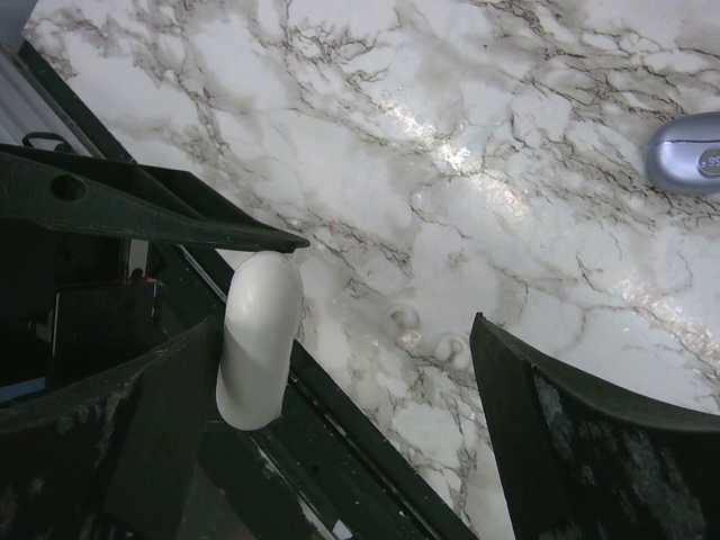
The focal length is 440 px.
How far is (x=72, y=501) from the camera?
0.07 m

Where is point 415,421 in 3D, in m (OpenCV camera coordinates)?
(0.040, 0.114, 0.339)

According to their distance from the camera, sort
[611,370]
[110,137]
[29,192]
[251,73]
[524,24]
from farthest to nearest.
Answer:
[110,137], [251,73], [524,24], [611,370], [29,192]

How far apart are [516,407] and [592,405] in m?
0.03

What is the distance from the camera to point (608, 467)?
6.7 cm

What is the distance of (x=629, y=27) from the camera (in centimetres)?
29.4

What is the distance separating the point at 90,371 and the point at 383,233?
22.4 cm

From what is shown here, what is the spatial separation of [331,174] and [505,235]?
0.491 ft

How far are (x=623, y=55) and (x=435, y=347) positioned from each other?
23.9cm

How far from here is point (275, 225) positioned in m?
0.39

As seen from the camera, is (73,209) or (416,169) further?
(416,169)

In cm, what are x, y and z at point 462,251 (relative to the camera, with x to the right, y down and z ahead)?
(7.4, -1.6, 33.0)

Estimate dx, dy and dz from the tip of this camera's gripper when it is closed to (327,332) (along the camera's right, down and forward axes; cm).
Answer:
(-2.3, 3.0, 21.8)

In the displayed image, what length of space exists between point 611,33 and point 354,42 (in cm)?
19.1

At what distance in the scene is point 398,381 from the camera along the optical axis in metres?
0.34

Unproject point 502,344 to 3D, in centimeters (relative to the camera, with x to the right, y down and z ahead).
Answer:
(3.7, 1.9, 11.6)

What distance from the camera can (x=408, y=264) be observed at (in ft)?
1.13

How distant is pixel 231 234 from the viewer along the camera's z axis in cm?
15.8

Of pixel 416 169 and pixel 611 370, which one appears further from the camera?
pixel 416 169

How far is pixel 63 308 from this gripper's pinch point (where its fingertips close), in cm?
11.5

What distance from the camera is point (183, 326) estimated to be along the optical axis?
420mm

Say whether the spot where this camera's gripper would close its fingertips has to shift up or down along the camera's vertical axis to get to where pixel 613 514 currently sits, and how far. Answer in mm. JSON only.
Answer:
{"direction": "down", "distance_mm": 18}

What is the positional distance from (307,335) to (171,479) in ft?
0.87

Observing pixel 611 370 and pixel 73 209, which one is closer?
pixel 73 209

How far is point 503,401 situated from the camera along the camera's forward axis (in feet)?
0.38

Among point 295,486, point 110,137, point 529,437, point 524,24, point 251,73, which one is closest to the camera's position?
point 529,437

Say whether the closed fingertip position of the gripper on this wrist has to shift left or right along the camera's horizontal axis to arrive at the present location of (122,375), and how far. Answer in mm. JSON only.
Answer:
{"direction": "left", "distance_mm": 48}
